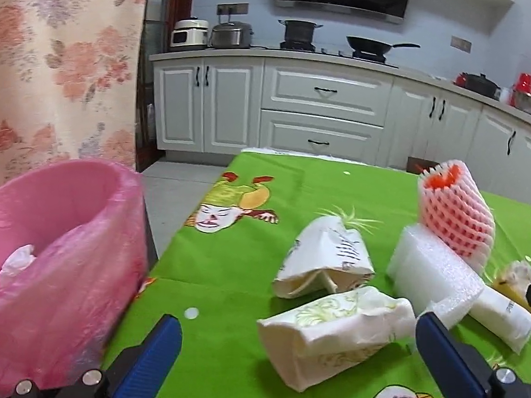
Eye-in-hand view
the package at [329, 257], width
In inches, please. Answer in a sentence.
My estimate is 2.8 inches.

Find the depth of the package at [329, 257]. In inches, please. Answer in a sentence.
The depth is 8.0 inches.

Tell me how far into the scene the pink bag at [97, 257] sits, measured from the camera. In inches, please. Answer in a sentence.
Its depth is about 6.0 inches.

